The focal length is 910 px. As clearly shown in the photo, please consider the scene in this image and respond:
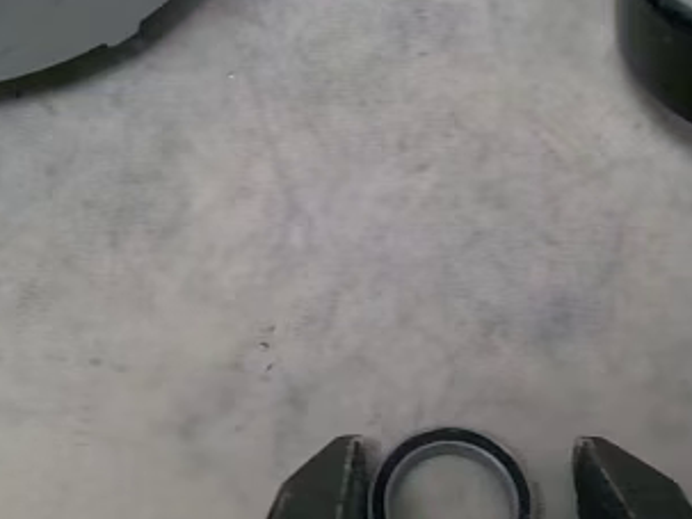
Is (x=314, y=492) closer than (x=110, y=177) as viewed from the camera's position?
Yes

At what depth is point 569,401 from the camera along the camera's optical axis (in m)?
0.109

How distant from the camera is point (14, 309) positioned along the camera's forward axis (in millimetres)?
122

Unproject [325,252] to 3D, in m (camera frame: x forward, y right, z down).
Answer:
(0.124, -0.003, -0.001)

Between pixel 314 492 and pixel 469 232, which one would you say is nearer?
pixel 314 492

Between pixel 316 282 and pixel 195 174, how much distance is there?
0.026 metres

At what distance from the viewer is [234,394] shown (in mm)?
113

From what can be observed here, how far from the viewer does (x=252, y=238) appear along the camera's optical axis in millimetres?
126

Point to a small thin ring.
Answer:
(451,504)

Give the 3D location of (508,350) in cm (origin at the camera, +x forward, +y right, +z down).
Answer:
(11.4, 2.1, 1.2)

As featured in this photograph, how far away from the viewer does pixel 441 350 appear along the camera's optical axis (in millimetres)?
115

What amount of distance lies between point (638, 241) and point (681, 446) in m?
0.030

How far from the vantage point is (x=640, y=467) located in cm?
8.3

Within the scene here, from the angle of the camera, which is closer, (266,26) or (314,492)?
(314,492)

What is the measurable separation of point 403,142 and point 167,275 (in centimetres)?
3.9

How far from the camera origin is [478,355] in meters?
0.114

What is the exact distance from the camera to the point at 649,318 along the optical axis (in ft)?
0.377

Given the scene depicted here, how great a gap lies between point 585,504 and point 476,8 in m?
0.092
